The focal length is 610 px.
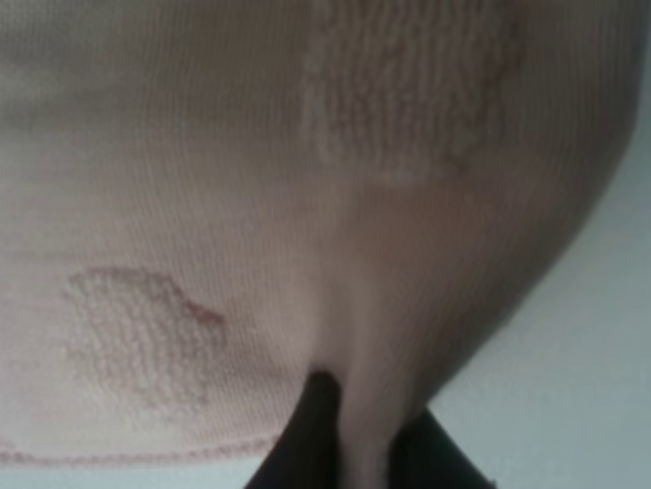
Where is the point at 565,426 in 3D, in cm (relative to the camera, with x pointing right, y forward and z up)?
(4.4, 11.8, -3.4)

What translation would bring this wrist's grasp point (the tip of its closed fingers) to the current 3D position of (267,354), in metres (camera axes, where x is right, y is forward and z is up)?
(-0.016, -0.007, 0.010)

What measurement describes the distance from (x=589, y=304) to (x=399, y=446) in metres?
0.044

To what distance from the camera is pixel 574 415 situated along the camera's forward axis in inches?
4.63

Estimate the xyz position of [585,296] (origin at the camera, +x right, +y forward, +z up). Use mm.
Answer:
(45, 110, -9)

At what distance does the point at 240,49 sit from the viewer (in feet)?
0.330

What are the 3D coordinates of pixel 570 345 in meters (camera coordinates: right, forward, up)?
(0.043, 0.112, -0.018)

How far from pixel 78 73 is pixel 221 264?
0.040 meters

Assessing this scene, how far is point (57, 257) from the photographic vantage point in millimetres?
113

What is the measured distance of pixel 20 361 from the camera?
0.395 ft

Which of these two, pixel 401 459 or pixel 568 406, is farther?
pixel 568 406

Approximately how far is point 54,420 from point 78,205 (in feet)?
0.156

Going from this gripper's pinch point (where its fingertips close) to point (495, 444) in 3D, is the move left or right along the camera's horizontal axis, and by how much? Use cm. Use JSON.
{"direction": "right", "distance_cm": 2.8}

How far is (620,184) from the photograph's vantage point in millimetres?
102

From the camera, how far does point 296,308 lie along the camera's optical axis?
112 millimetres

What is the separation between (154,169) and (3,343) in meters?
0.048

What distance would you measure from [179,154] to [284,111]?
1.9 cm

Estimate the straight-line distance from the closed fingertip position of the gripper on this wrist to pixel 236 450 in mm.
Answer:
26

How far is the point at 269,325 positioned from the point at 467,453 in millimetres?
47

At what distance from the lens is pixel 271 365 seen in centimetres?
11.7

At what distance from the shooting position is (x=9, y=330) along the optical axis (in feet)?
0.387

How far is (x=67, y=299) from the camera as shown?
115mm

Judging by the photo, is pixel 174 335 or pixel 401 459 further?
pixel 174 335
